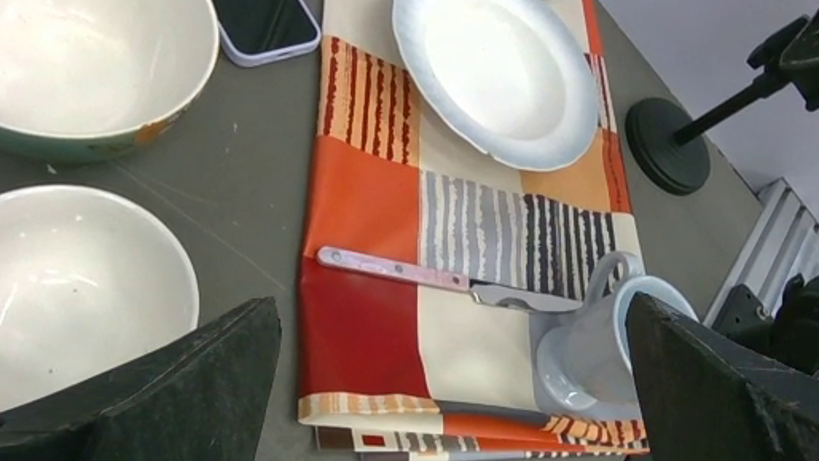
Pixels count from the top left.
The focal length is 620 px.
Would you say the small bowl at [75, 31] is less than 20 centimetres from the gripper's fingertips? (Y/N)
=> N
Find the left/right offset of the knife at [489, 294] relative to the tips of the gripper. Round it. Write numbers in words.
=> three centimetres to the right
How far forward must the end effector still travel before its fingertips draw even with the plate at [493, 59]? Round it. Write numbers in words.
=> forty centimetres
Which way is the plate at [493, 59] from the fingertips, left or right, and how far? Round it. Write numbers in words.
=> four centimetres to the right
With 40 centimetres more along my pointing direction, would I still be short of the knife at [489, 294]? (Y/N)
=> N
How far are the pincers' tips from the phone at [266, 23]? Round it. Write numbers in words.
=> thirty-seven centimetres
